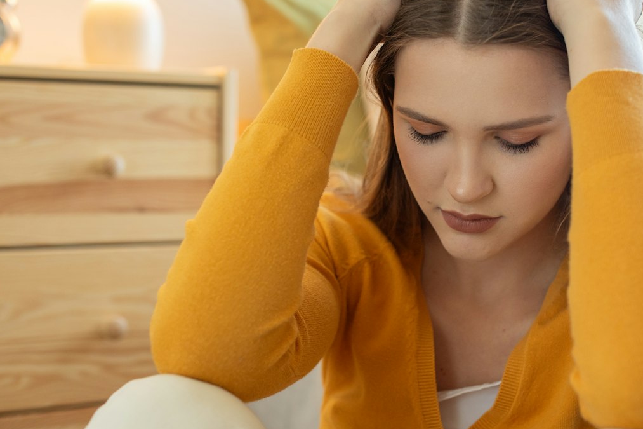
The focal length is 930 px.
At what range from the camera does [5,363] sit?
1285mm

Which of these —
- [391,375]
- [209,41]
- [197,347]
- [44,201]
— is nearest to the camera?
[197,347]

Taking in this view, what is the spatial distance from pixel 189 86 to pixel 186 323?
29.5 inches

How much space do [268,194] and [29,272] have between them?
0.68 meters

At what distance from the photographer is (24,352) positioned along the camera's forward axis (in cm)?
129

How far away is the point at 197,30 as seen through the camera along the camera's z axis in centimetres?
201

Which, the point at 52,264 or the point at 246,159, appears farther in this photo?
the point at 52,264

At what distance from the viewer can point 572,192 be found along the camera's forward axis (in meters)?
0.70

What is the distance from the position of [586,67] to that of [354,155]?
81 centimetres

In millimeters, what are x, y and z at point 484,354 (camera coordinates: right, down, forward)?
(151, 129, 850)

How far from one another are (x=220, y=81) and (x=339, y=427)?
69 centimetres

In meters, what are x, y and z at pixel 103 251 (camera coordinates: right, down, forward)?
(-0.30, 0.05, 1.34)

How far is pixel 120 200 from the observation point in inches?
53.4

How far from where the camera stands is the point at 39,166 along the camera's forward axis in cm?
130

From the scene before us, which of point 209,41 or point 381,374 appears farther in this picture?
point 209,41

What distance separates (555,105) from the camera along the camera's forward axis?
2.44ft

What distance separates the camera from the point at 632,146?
0.65 m

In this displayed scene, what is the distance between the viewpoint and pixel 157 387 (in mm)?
637

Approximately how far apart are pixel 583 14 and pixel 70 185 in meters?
0.83

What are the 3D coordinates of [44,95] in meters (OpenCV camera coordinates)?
(-0.37, -0.16, 1.30)

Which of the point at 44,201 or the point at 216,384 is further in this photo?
the point at 44,201

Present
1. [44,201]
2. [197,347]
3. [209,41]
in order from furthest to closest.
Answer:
[209,41] → [44,201] → [197,347]

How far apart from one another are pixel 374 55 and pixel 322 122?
8.0 inches
